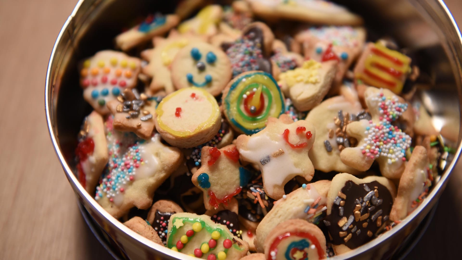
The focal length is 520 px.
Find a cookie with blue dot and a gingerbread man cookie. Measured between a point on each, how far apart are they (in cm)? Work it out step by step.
Cookie with blue dot: pixel (219, 175), depth: about 28.9 cm
Gingerbread man cookie: pixel (379, 136), depth: about 29.5 cm
Offset across the image: about 9.3 cm
Depth offset = 29.5 - 28.9 = 0.6 cm
Distance = sqrt(offset across the image^2 + depth offset^2) = sqrt(9.3^2 + 0.6^2) = 9.3 cm
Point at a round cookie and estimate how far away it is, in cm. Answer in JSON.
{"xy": [188, 117], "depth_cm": 29.0}
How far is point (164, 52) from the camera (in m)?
0.34
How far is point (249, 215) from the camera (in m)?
0.30
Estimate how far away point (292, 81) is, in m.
0.32
